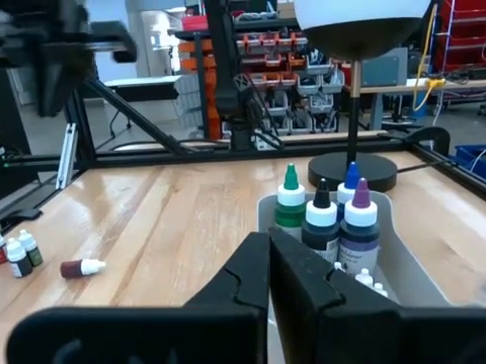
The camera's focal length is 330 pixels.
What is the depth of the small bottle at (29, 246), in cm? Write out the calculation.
Real span ≈ 4.8 cm
Opposite edges: (21, 230), (39, 264)
Span in pixels = √((39 - 21)² + (264 - 230)²) = 38 px
Distance = focal length · real span / span in pixels = 330 · 4.8 / 38 = 41.7 cm
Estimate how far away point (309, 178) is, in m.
0.587
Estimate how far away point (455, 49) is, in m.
3.491
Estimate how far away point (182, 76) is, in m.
2.501
